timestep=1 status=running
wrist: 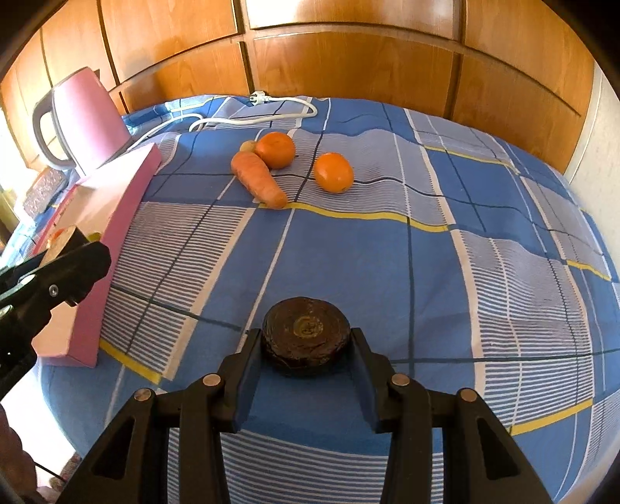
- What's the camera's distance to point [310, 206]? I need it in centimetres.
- 18.9cm
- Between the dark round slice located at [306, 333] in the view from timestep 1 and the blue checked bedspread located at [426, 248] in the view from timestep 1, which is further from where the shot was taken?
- the blue checked bedspread
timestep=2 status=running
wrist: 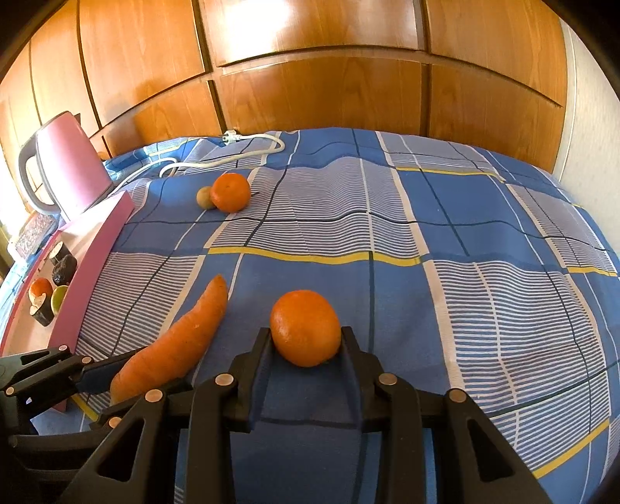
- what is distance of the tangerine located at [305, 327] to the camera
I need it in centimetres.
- 10.1cm
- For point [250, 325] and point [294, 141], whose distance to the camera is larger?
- point [294, 141]
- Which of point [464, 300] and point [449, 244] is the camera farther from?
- point [449, 244]
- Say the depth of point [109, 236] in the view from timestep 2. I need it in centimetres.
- 21.0cm
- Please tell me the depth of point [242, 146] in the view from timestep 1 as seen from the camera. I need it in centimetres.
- 23.1cm
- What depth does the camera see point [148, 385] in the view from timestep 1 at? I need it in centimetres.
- 10.8cm
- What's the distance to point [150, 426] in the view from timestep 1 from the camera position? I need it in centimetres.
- 5.0cm
